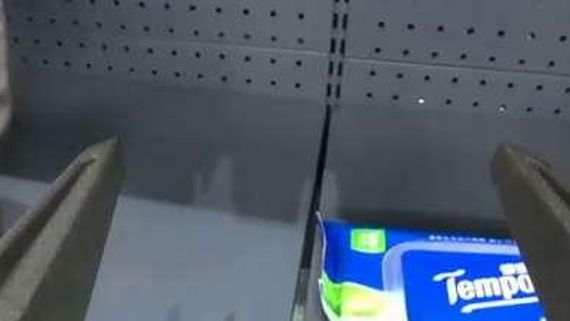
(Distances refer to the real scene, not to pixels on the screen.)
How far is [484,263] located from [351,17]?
0.802 ft

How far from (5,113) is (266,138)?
234 mm

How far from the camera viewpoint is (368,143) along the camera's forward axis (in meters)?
0.451

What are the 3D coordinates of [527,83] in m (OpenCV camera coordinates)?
(0.219, -0.069, 0.450)

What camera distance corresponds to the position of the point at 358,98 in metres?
0.490

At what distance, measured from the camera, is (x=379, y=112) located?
48.4 cm

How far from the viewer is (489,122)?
18.47 inches

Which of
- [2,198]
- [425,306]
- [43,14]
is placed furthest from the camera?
[43,14]

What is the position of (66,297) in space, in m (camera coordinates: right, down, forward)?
(-0.041, 0.026, 0.090)

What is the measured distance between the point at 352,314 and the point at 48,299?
220 mm

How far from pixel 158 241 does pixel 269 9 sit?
8.98 inches

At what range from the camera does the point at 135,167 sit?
42.6 cm

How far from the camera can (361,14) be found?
0.435 metres

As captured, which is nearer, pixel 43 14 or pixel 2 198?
pixel 2 198

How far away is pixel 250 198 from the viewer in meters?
0.400

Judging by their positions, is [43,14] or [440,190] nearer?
[440,190]

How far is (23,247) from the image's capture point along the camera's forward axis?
0.088 meters

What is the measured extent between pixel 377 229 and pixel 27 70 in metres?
0.435

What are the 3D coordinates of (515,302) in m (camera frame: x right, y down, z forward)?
(0.128, 0.079, 0.274)

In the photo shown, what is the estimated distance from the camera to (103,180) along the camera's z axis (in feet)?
0.367

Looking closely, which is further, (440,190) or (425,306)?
(440,190)

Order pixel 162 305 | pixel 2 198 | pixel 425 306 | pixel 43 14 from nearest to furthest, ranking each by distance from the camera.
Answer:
pixel 425 306, pixel 162 305, pixel 2 198, pixel 43 14

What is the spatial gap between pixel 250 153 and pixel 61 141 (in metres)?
0.178
